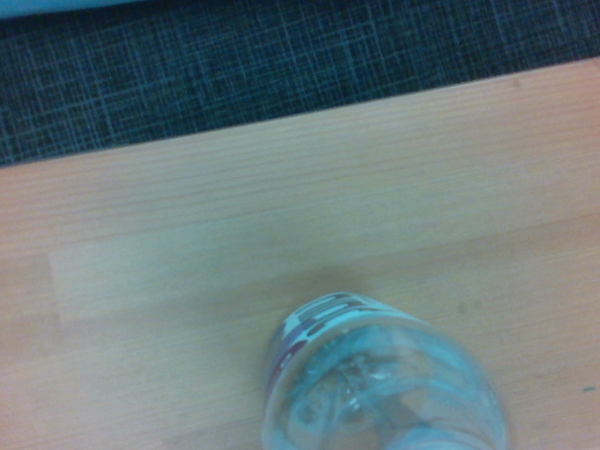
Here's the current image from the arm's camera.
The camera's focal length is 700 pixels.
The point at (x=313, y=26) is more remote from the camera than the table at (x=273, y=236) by 49.6 cm.
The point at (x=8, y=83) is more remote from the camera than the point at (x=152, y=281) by 47.1 cm.
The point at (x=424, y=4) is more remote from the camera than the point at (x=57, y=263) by 51.6 cm.
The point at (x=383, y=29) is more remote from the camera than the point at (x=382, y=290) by 50.3 cm.
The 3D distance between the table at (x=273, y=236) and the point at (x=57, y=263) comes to 9.5 cm.
